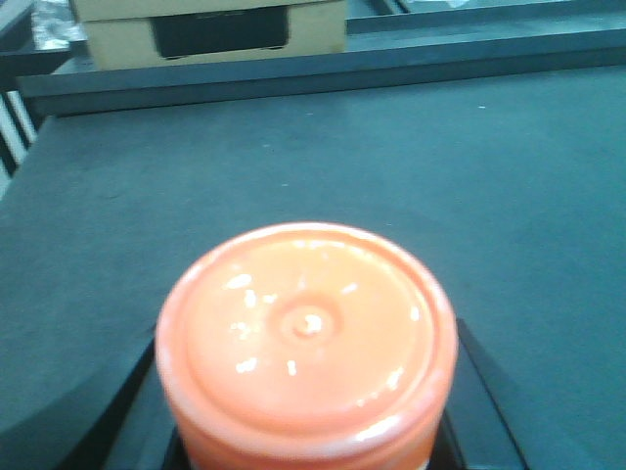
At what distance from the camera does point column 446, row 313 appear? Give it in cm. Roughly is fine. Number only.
9
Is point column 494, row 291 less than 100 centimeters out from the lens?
yes
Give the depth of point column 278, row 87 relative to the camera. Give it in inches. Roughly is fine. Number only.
37
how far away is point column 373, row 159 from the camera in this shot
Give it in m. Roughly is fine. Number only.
0.76
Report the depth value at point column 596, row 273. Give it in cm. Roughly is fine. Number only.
56
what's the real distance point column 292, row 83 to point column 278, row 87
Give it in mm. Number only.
29
